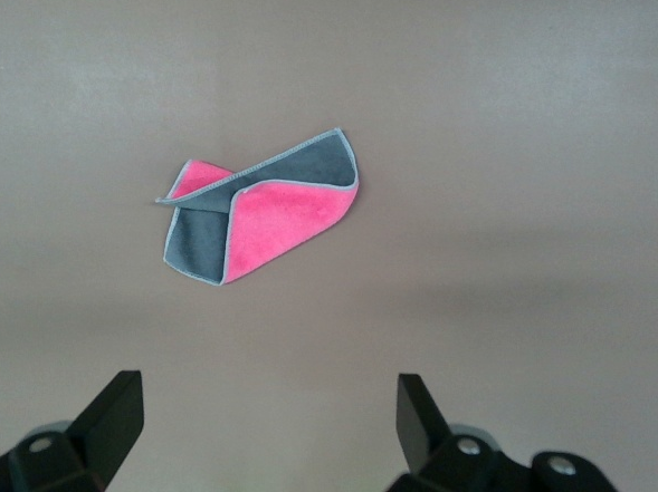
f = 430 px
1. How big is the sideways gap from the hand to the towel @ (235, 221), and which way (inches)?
2.7 inches left
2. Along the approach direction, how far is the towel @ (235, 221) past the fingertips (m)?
Around 0.367 metres
